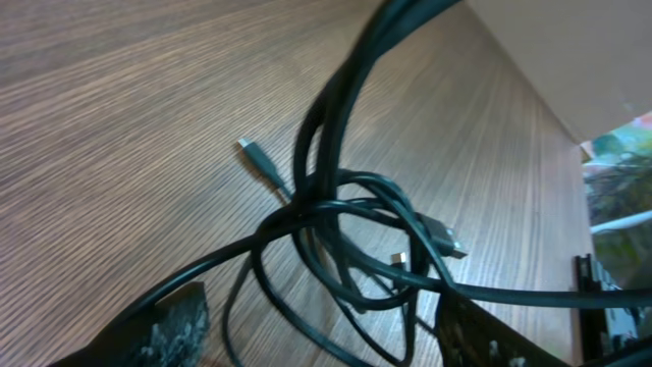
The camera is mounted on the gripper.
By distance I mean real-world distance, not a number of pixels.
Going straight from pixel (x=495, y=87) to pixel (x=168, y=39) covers 0.53 m.
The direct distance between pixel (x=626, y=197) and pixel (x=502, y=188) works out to 2.38 m.
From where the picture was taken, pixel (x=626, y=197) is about 2.09 m away.
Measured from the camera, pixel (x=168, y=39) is 0.22 m away.
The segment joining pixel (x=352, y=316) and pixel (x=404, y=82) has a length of 0.27 m.
